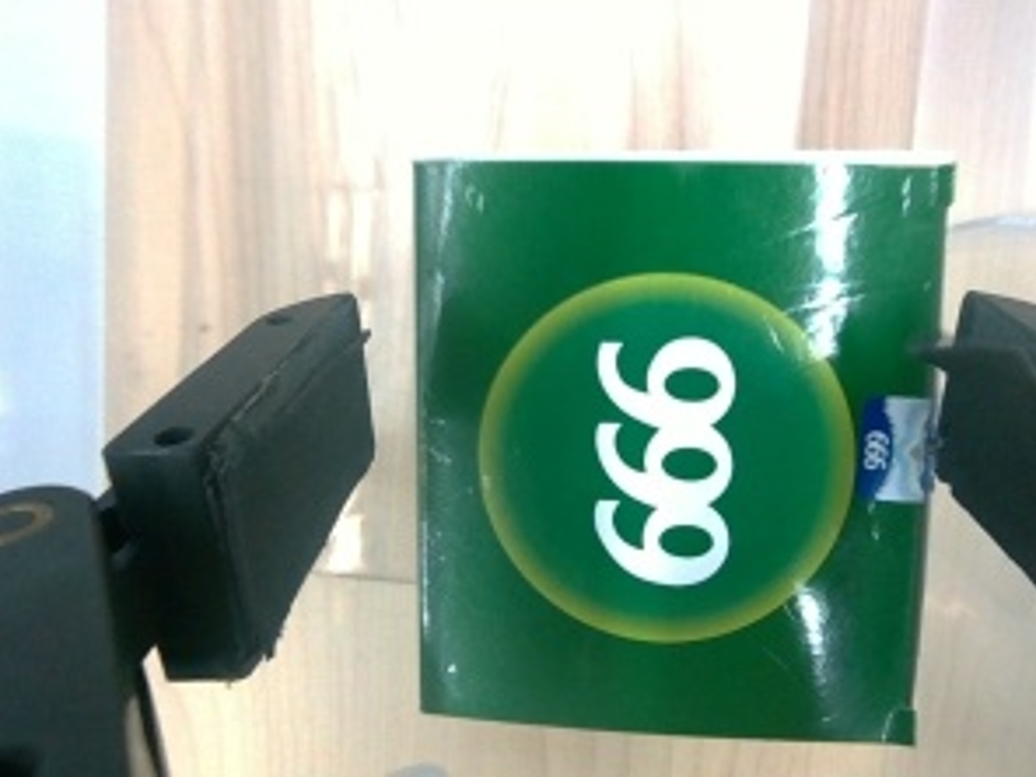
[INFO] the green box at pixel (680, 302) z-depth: 10.8 cm
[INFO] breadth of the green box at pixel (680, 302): 7.0 cm
